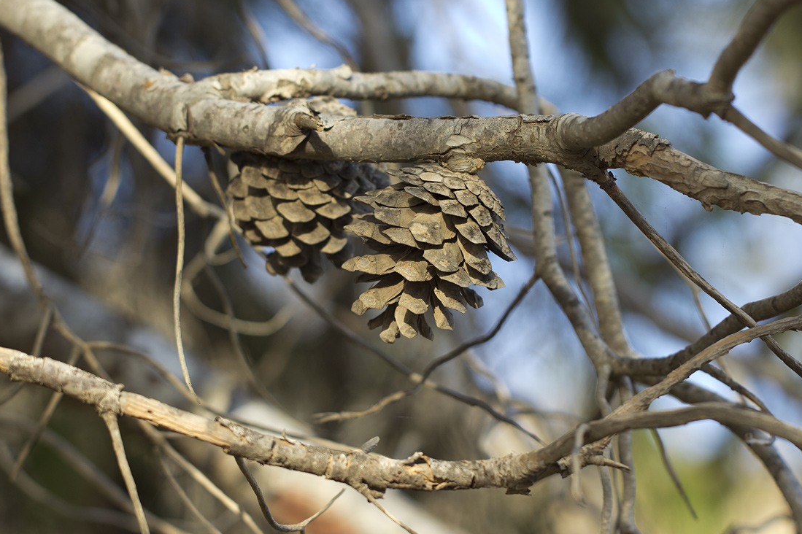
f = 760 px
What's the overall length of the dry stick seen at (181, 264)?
11.1 cm

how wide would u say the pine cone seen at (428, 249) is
6.7 cm

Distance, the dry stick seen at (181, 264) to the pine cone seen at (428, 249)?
10.2 cm

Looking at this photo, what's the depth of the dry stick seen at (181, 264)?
31.4 cm

